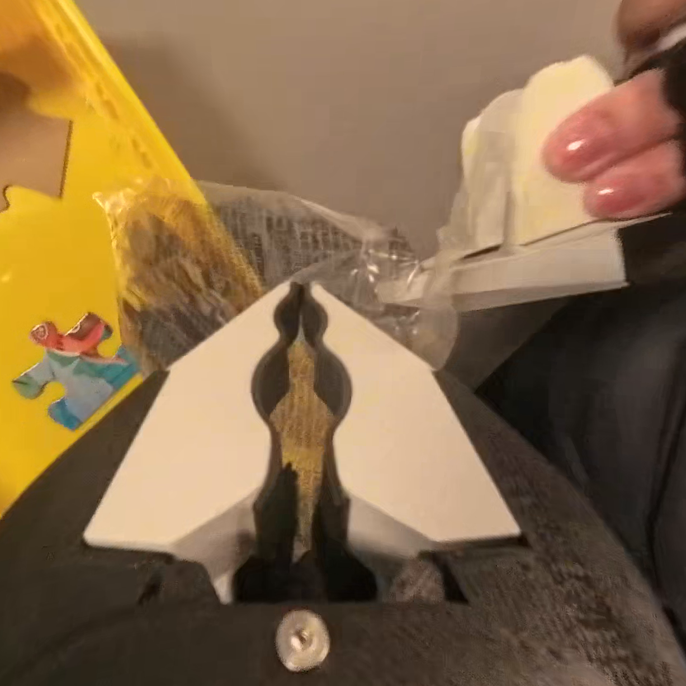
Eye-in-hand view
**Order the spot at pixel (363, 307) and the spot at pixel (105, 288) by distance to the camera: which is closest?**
spot at pixel (363, 307)

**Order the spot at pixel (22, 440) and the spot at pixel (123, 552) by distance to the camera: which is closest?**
spot at pixel (123, 552)

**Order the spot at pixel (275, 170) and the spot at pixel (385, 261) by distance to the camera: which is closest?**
spot at pixel (385, 261)

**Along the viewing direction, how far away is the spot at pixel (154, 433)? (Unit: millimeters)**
79

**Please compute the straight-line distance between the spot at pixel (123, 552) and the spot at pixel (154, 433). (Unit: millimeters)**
22

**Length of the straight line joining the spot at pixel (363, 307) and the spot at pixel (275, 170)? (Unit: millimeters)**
170

